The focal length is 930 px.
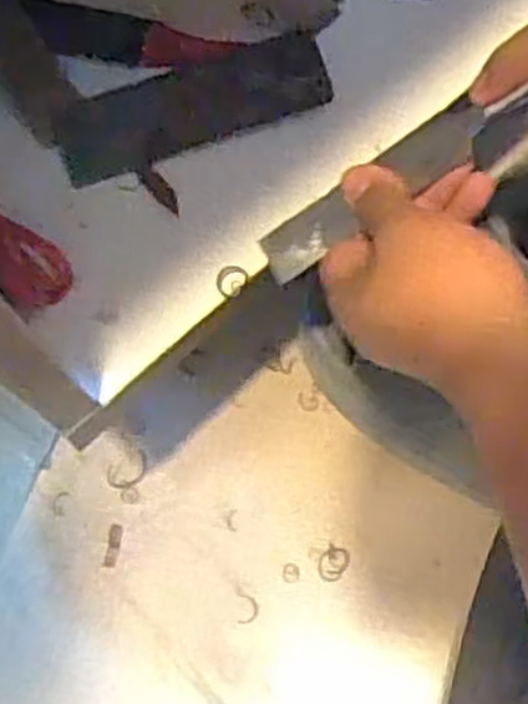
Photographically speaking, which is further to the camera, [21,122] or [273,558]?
[273,558]

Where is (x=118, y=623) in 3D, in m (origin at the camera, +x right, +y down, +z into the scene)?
(-0.085, 0.160, 0.558)

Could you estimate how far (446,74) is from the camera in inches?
17.74

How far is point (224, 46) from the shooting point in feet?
1.55

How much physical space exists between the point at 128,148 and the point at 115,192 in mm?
24

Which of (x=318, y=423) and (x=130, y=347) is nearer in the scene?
(x=130, y=347)

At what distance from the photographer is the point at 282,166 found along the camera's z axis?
45.6 centimetres

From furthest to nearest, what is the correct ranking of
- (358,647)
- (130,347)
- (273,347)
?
(273,347) → (358,647) → (130,347)

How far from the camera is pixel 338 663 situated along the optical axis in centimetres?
53.5

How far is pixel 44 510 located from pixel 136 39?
28.5 cm

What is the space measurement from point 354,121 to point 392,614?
0.922 feet

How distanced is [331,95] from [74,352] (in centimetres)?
17.7

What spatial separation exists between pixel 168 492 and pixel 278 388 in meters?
0.09

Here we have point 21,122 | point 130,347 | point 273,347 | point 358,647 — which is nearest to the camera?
point 130,347

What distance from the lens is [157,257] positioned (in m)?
0.45

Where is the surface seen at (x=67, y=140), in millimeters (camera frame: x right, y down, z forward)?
(-98, -106, 478)

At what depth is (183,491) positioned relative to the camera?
1.900 feet

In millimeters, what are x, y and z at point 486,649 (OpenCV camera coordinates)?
(99, 132, 408)

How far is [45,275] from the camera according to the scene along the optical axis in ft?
1.43

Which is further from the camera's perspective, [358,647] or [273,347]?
[273,347]

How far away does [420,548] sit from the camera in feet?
1.81

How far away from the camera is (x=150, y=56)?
1.562 ft

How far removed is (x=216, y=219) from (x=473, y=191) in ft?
0.40
